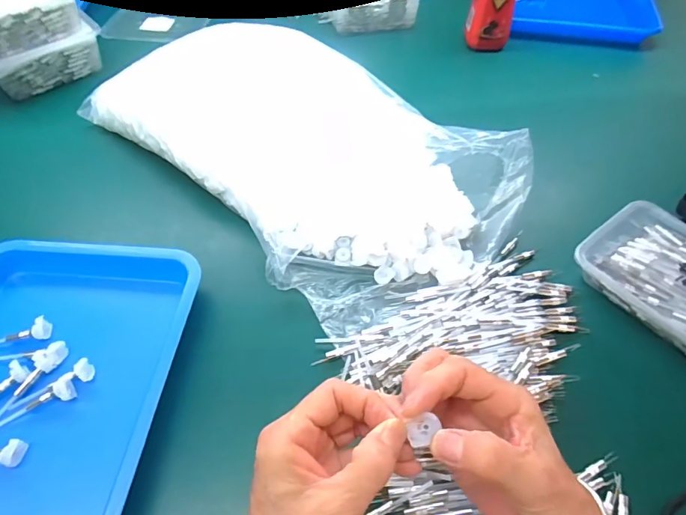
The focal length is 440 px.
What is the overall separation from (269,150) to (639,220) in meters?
0.403

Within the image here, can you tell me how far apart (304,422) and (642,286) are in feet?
1.126

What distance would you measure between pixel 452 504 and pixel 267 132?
42.0 centimetres

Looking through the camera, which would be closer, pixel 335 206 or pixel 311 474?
pixel 311 474

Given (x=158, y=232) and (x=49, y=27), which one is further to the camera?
(x=49, y=27)

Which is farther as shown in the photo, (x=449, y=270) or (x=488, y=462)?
(x=449, y=270)

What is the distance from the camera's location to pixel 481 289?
1.380 ft

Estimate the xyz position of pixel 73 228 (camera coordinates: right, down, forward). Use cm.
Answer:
(-30.9, -3.3, 51.0)

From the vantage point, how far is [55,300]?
44.7 centimetres

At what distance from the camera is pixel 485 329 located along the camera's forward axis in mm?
385

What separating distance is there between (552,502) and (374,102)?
0.446 metres

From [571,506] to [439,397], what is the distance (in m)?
0.081

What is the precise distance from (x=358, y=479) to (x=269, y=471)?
44mm

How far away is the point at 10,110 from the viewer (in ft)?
2.142

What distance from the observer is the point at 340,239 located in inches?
18.24

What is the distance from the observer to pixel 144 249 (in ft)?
1.386

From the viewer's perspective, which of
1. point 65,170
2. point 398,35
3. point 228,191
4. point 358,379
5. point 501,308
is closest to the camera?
point 358,379

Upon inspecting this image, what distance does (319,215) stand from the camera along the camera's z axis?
0.483 m

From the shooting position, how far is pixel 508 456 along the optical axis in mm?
214

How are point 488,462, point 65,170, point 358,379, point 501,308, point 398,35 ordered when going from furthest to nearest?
point 398,35, point 65,170, point 501,308, point 358,379, point 488,462

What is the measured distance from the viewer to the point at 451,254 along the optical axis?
44.4 cm

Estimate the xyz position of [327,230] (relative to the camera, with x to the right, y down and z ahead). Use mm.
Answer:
(-16, -29, 471)

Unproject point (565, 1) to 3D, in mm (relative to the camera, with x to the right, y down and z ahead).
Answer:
(415, -477, 827)
